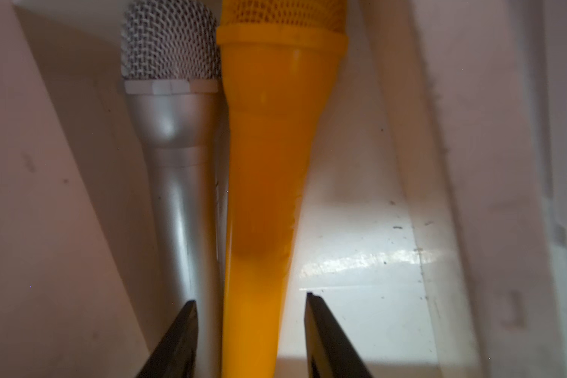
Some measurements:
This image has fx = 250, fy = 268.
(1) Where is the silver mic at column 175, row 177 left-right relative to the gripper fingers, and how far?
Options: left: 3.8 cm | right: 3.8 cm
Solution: left: 3.8 cm
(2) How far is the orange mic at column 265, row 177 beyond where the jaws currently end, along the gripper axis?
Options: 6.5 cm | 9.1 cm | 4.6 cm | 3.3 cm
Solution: 3.3 cm
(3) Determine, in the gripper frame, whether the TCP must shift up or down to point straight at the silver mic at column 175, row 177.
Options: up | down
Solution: up
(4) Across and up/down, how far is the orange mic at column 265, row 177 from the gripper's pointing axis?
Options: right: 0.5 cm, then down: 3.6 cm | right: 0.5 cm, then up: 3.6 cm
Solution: right: 0.5 cm, then up: 3.6 cm
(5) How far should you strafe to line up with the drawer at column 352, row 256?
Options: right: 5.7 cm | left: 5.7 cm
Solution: right: 5.7 cm
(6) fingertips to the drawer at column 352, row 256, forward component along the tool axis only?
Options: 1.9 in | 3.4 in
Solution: 1.9 in
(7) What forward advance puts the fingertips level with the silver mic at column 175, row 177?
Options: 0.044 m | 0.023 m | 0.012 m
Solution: 0.044 m
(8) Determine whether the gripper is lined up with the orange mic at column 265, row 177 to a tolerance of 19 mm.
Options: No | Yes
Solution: No
